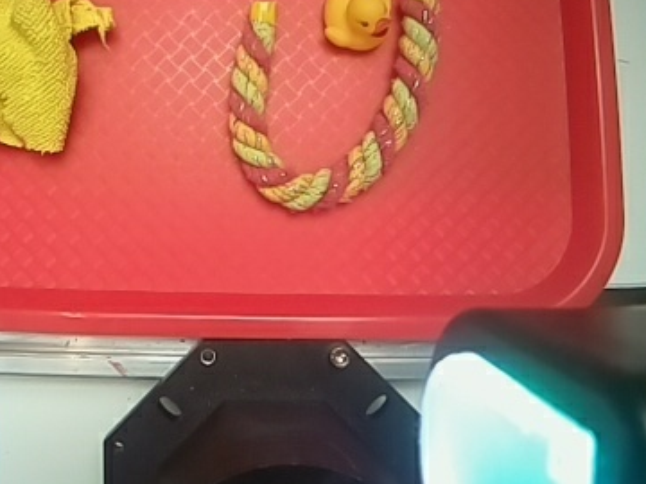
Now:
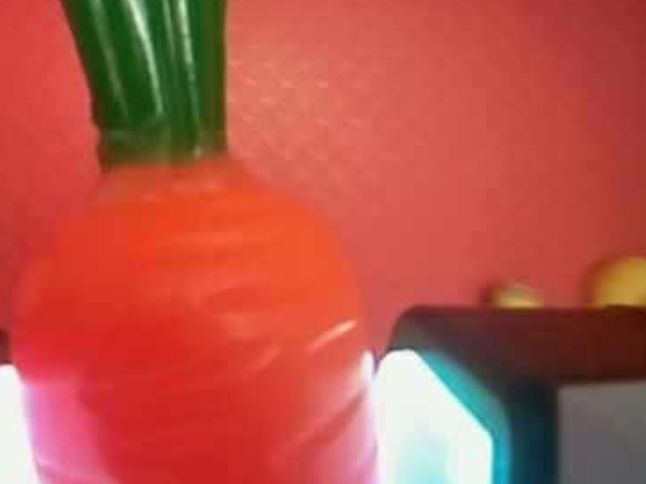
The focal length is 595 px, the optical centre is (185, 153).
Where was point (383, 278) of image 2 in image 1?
[179, 10]
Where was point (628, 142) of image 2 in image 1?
out of view
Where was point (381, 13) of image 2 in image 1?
out of view
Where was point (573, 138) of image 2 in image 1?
out of view
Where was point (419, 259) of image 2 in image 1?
out of view
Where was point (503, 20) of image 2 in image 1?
out of view
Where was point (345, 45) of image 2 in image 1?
out of view
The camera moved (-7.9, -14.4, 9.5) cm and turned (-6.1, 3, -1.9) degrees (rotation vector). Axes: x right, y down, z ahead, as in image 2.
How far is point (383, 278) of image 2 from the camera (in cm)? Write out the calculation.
Same point in image 1: (179, 10)
Lens distortion: small
With the camera's turn undone = (179, 10) rotated by (6.1, -3, 1.9) degrees = (153, -60)
Disparity in y = -60 - 278 = -338 px
Pixels from centre = -60 - 153 = -213 px
Depth = (focal length * move down - pixels from centre * move ahead) / disparity = (595 * (-14.4) - (-213) * 9.5) / (-338) = (-8568 - (-2023.5)) / (-338) = -6544.5 / (-338) = 19.4 cm
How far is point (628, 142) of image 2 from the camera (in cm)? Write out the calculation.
Same point in image 1: out of view, so can't triangulate
Depth by eye ≈ 19.1 cm
